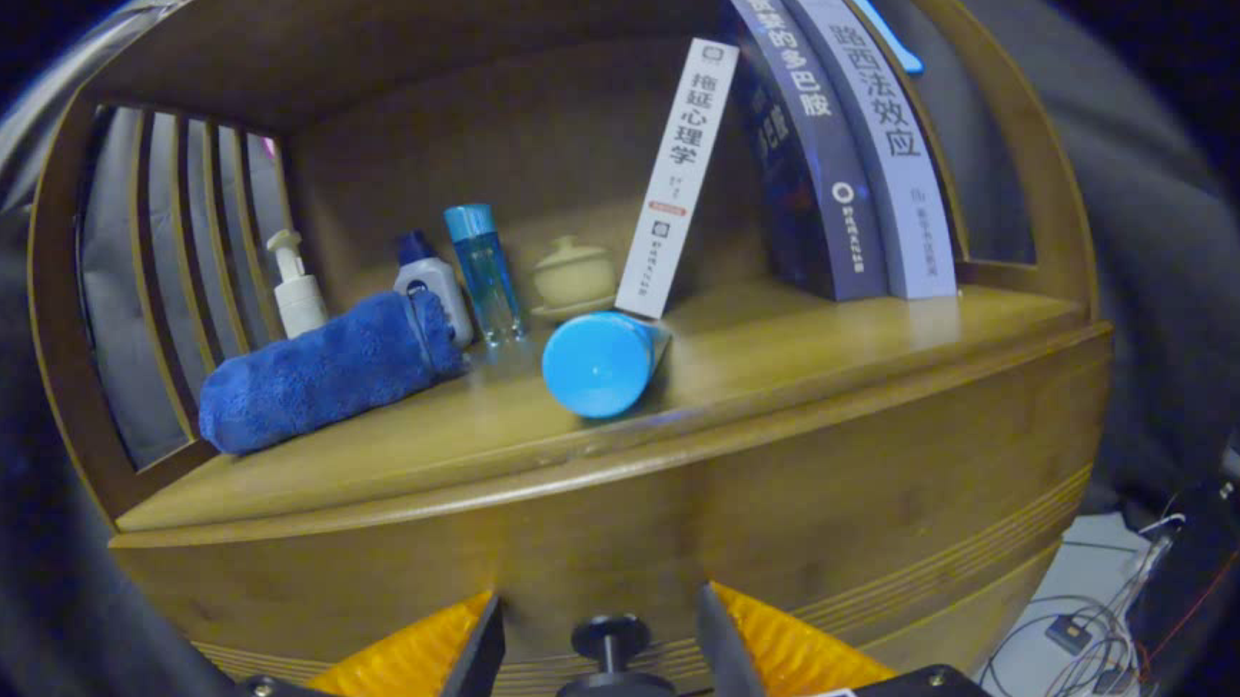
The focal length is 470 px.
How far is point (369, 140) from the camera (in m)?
0.38
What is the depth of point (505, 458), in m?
0.14
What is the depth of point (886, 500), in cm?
13.9
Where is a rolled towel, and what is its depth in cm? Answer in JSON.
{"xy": [326, 369], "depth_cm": 23.1}
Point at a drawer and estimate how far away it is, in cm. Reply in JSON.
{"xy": [675, 513], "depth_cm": 13.6}
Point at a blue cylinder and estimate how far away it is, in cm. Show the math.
Location: (599, 365)
Edge pixels: (547, 342), (649, 384)
Apparent size = sqrt((649 - 547)^2 + (384 - 342)^2) = 110 px
Physical size: about 3.4 cm
Distance = focal length * physical size / apparent size = 470 * 3.4 / 110 = 14.5 cm
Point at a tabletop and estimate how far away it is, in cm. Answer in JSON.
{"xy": [818, 349], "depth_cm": 16.3}
